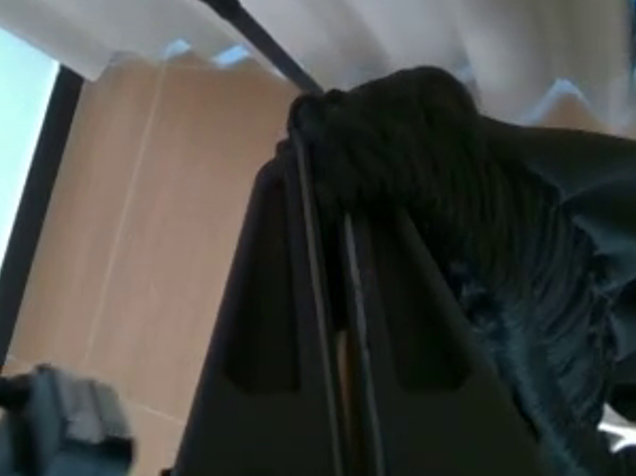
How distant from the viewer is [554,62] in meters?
1.25

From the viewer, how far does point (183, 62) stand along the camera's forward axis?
1786 mm

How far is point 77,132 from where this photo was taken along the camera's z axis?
1.91m

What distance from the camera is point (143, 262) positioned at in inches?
67.71

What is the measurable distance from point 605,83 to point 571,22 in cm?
13.8

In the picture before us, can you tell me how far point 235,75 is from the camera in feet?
5.66

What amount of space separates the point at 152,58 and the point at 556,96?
1023mm

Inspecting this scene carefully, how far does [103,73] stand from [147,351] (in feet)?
2.58

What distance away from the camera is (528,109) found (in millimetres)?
1374

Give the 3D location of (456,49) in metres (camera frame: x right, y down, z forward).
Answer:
(0.253, -0.347, 1.286)

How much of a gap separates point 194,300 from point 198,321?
5.6 cm

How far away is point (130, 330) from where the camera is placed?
5.561 feet

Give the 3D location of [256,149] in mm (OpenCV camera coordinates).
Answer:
(-146, -209, 1638)

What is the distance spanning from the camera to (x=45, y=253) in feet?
6.15

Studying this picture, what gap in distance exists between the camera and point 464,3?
1.00 m

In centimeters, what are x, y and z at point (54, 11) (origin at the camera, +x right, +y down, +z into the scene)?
(-62.9, -54.0, 159.6)
